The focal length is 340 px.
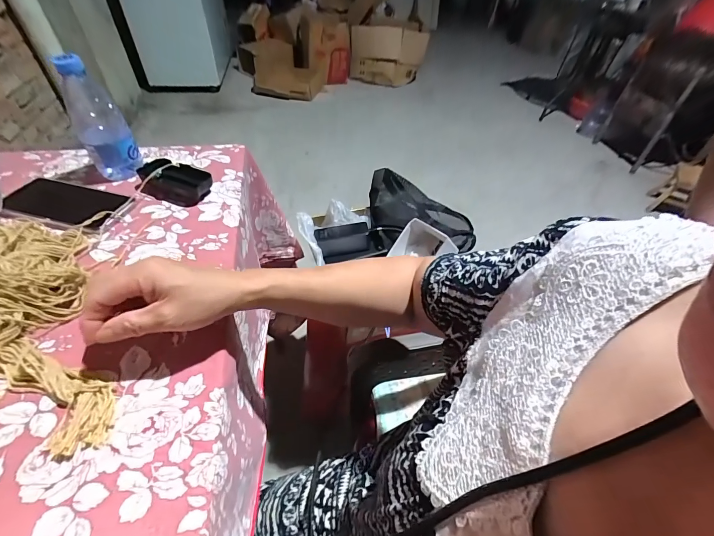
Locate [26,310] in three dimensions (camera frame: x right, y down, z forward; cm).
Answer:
(-32.4, 4.2, 33.3)

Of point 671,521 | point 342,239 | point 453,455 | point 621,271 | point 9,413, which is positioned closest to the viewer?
point 671,521

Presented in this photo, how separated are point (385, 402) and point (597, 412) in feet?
1.58

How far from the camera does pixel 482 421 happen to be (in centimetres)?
21.1

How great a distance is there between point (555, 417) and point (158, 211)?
525mm

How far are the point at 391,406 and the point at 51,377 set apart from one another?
472 millimetres

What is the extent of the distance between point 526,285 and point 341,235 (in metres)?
0.58

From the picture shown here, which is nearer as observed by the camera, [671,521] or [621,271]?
[671,521]

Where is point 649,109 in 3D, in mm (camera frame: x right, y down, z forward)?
(1746, -945, 2014)

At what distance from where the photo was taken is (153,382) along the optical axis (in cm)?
31.5

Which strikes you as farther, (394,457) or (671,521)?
(394,457)

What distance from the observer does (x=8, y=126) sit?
1.56 m

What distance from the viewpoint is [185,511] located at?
0.823 feet

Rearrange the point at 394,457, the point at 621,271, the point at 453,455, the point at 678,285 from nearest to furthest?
the point at 678,285 → the point at 621,271 → the point at 453,455 → the point at 394,457

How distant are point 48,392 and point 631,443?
420 millimetres

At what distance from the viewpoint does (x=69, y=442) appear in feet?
0.88

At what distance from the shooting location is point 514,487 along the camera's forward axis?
0.563 feet

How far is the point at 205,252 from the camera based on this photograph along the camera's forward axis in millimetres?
435

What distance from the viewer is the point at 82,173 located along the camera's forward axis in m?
0.54

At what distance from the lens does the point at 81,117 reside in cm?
47.3

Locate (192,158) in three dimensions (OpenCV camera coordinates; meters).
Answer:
(-0.289, -0.192, 0.593)

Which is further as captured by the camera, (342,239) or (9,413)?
(342,239)

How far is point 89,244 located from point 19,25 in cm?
236.7
